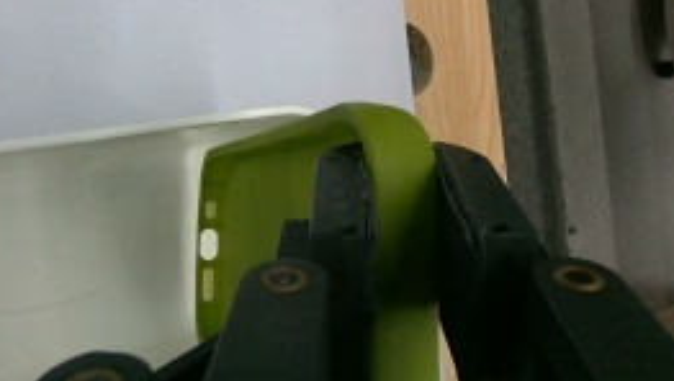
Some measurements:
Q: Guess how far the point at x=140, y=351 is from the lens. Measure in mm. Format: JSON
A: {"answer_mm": 256}
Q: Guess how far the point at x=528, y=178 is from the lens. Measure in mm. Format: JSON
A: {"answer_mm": 1357}
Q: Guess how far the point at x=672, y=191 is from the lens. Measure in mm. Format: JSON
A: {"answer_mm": 1703}
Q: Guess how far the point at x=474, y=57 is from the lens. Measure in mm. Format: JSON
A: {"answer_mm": 398}
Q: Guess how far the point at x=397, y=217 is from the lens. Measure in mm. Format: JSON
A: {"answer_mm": 90}
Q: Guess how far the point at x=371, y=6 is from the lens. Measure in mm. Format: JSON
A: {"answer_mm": 325}
